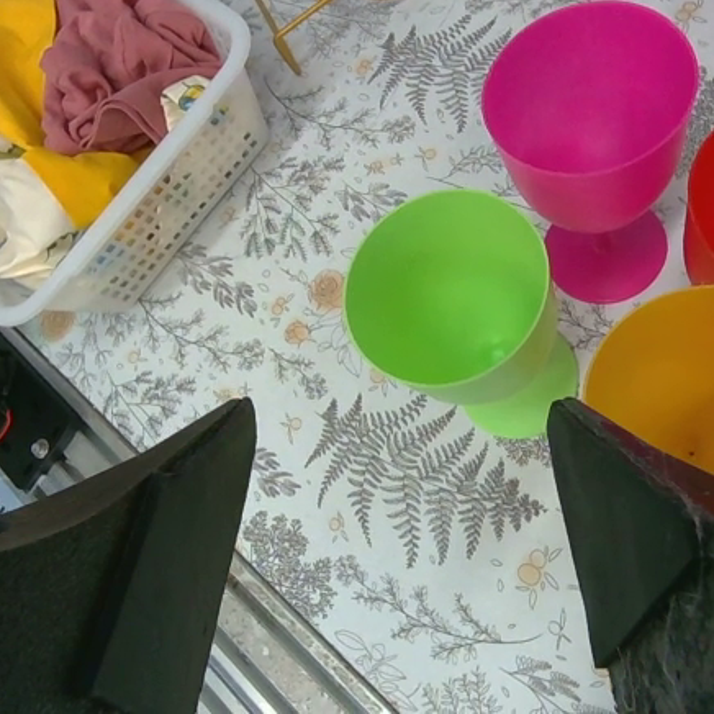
> Which of the gripper's sides, left or right, faces the pink cup from the wrist camera's view?
Right
> Which side of the photo is the pink cup not on, left or right?
Left
